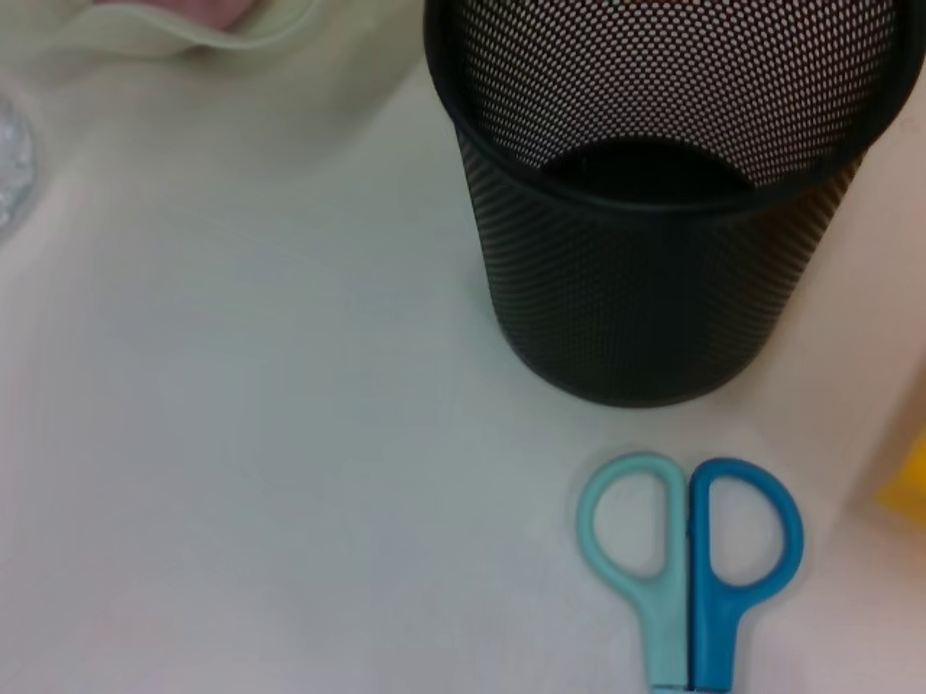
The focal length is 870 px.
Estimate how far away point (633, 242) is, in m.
0.147
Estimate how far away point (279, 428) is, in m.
0.235
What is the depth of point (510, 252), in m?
0.178
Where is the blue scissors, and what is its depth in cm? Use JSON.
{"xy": [689, 620], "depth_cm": 20.5}
